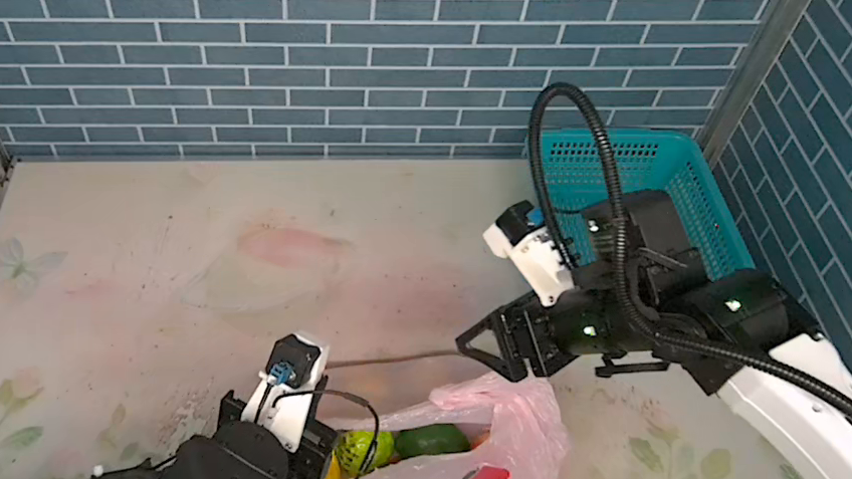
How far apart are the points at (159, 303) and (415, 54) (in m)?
0.532
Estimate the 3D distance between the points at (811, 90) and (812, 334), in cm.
66.6
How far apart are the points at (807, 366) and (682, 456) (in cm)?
49.8
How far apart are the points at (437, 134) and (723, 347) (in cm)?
80.8
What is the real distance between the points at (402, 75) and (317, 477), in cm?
71.1
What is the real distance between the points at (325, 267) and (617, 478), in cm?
48.0
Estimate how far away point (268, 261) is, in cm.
111.2
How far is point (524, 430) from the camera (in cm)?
77.1
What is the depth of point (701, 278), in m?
0.563
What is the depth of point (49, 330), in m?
1.030
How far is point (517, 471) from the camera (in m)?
0.754
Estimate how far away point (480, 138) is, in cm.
125.7
